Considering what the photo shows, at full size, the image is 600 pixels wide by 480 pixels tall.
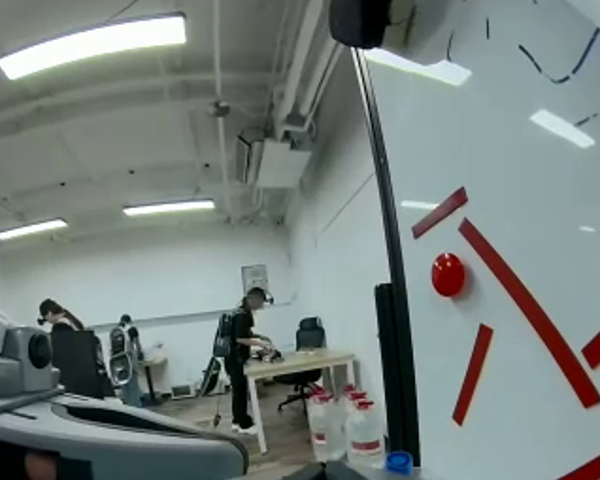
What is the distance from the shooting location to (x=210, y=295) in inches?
183.21

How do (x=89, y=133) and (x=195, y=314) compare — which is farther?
(x=195, y=314)

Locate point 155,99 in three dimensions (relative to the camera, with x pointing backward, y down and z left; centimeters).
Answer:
(-281.8, -148.9, 145.6)

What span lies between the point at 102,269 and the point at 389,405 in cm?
533.7

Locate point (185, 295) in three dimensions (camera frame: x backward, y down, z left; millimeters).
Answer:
(-4563, 856, 1909)

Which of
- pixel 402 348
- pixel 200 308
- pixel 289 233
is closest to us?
pixel 402 348

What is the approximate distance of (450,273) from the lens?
17.3 cm

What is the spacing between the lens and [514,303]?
5.07 inches

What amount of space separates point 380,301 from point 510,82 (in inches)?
7.89

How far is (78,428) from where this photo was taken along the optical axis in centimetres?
7.5

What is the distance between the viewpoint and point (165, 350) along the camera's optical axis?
4.42 metres

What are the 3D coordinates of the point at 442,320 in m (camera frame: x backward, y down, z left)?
(-0.187, 0.055, -0.104)

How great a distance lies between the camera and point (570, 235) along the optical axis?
10.1 centimetres

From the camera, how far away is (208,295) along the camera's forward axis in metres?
4.65

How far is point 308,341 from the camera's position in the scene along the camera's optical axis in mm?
3574

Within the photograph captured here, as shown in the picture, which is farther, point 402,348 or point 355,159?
point 355,159

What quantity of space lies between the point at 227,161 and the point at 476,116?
150.09 inches

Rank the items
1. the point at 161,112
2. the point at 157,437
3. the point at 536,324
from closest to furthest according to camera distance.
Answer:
the point at 157,437 → the point at 536,324 → the point at 161,112

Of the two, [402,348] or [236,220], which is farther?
[236,220]

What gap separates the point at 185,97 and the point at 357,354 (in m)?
3.08

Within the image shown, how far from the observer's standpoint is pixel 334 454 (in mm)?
1834

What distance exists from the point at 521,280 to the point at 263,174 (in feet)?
11.59

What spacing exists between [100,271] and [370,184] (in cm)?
448.1
